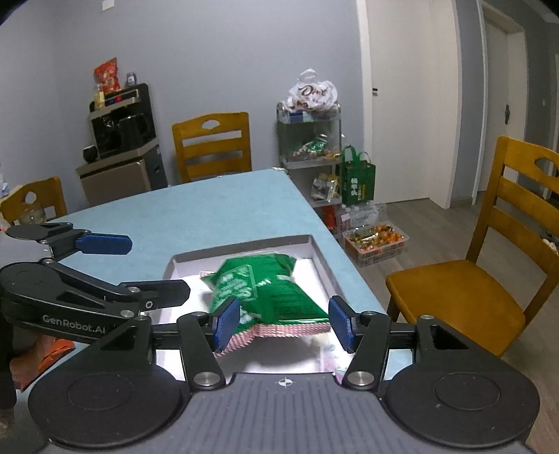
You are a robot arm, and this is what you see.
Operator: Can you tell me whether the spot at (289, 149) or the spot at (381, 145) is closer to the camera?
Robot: the spot at (289, 149)
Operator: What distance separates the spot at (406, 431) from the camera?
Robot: ~0.04 meters
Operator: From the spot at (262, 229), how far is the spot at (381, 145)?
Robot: ~1.63 meters
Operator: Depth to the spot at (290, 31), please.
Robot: ~1.16 meters
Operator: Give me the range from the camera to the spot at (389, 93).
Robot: ~1.52 meters
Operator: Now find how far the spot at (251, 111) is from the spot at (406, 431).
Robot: ~1.57 meters
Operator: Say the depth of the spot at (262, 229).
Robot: ~0.43 meters
